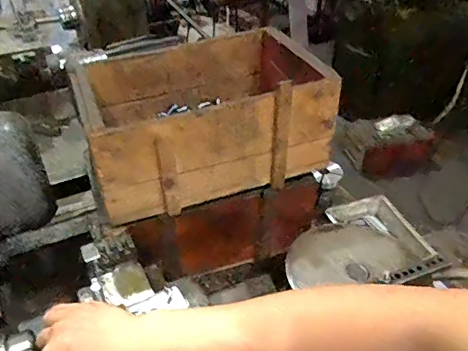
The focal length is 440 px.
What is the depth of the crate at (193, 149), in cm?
70.6
